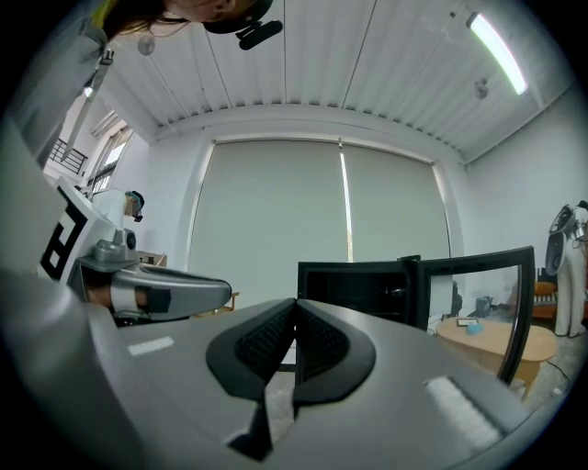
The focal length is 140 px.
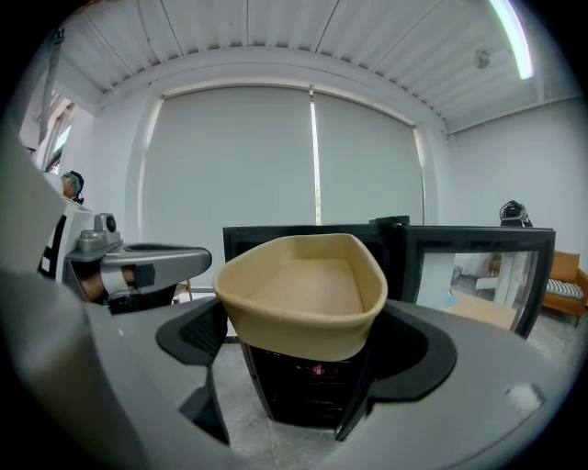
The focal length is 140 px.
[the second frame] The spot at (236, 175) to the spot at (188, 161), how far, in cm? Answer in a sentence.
The distance from the spot at (236, 175) to the spot at (188, 161) is 51 cm.
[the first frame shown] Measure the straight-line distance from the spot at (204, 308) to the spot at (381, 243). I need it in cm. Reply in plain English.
Straight-line distance, the spot at (204, 308) to the spot at (381, 243): 166 cm.
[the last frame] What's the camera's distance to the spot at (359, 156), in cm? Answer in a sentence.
Seen from the camera, the spot at (359, 156) lies at a depth of 132 cm.
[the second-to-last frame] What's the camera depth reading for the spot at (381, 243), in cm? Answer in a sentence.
Looking through the camera, the spot at (381, 243) is about 140 cm away.
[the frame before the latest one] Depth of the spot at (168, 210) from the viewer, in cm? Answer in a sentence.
The camera depth at the spot at (168, 210) is 121 cm.
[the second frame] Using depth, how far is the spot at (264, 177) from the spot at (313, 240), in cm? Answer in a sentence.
The vector from the spot at (264, 177) to the spot at (313, 240) has a length of 116 cm.
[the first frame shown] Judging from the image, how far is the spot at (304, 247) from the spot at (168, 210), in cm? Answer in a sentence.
In the real scene, the spot at (304, 247) and the spot at (168, 210) are separated by 154 cm, point to point.
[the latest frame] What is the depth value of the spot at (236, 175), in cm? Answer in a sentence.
Relative to the camera, the spot at (236, 175) sits at a depth of 111 cm.
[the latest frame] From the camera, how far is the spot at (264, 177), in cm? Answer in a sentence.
Along the camera's viewing axis, the spot at (264, 177) is 116 cm out.
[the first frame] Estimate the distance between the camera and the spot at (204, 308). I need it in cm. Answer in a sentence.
The estimated depth of the spot at (204, 308) from the camera is 10 cm.
